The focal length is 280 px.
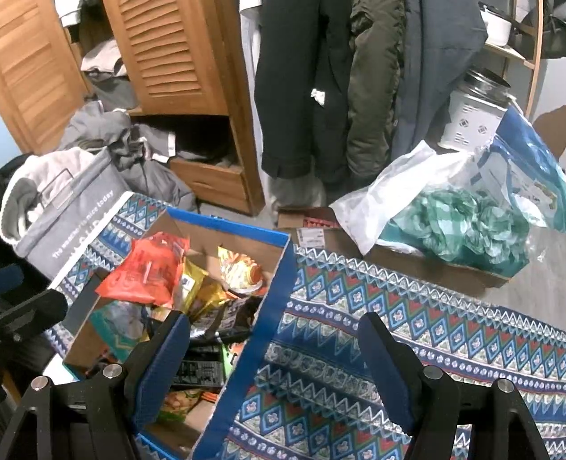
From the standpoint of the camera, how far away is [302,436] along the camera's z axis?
0.274 meters

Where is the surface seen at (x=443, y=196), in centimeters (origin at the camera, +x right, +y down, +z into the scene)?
(29.8, -6.6, 45.0)

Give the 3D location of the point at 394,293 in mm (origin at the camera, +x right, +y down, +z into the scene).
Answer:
(169, 94, 387)

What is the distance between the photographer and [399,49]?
357mm

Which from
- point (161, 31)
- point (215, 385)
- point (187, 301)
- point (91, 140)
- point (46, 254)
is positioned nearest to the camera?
point (215, 385)

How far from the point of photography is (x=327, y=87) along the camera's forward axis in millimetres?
509

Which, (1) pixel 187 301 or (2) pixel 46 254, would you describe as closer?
(1) pixel 187 301

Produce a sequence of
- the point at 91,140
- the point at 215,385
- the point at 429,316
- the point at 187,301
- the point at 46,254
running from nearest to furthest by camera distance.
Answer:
the point at 215,385 → the point at 187,301 → the point at 429,316 → the point at 46,254 → the point at 91,140

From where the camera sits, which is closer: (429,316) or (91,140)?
(429,316)

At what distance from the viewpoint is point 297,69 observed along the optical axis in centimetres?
47.8

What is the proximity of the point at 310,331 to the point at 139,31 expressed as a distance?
2.875 ft

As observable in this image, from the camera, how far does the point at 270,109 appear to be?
1.812 feet

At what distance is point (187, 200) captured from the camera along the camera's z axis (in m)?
1.014

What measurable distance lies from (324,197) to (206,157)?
1.703 ft

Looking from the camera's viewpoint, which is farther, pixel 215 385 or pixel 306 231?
pixel 306 231

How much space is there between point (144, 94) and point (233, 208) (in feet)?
1.810

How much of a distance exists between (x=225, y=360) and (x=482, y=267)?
51.1cm

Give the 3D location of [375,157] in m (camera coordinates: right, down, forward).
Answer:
(0.181, -0.144, 0.509)

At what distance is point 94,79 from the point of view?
79.6cm

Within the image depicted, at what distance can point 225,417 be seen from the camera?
257mm

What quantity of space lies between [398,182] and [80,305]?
26.72 inches

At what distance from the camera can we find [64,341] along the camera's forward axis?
1.237ft

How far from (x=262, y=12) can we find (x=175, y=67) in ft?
1.098
